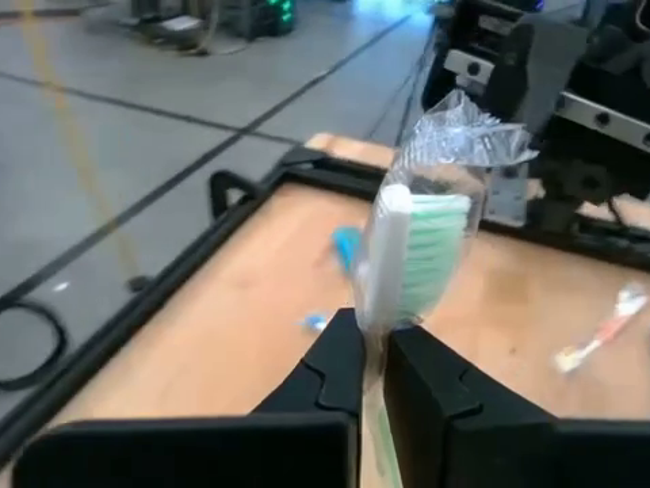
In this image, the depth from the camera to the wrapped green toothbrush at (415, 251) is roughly 8.5 centimetres.
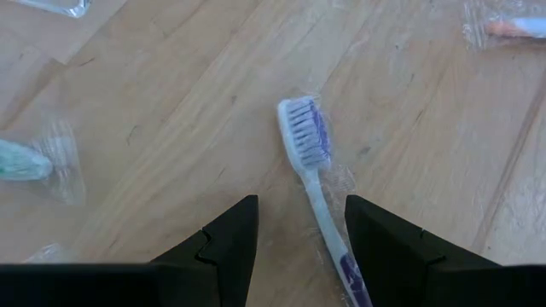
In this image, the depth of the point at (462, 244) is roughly 11.9 centimetres.
